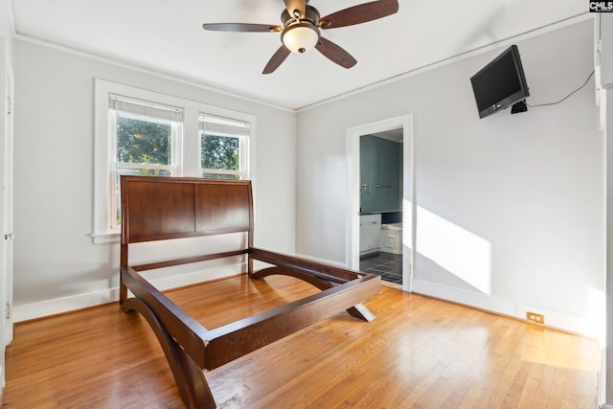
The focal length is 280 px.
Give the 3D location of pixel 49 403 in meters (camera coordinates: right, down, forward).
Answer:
(-1.43, 1.10, 1.56)

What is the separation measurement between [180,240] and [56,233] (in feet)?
3.79

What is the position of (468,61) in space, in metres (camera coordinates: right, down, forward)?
(1.65, -1.45, 2.86)

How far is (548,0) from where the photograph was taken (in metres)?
2.10

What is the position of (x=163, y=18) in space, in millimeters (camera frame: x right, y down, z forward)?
(-1179, -1529, 2311)

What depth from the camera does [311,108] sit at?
4566 millimetres

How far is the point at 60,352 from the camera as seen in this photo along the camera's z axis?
6.75ft

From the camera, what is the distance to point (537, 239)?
249cm

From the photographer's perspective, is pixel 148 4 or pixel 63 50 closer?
pixel 148 4

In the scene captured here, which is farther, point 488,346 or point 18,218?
point 18,218

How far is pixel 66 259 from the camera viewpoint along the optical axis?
109 inches

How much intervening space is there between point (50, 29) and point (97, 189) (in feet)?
4.77

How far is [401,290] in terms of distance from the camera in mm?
3383

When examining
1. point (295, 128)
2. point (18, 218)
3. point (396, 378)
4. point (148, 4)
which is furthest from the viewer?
point (295, 128)

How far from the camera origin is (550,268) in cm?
243

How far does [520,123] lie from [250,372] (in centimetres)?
305

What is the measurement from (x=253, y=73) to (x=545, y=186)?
318cm

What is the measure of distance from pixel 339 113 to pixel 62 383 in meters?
3.98

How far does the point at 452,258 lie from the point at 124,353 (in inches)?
121

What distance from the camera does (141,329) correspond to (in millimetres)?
2426

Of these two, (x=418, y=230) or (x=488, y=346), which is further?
(x=418, y=230)

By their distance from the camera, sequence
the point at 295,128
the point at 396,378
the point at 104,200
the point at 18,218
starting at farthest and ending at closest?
the point at 295,128, the point at 104,200, the point at 18,218, the point at 396,378

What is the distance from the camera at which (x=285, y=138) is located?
4672 mm
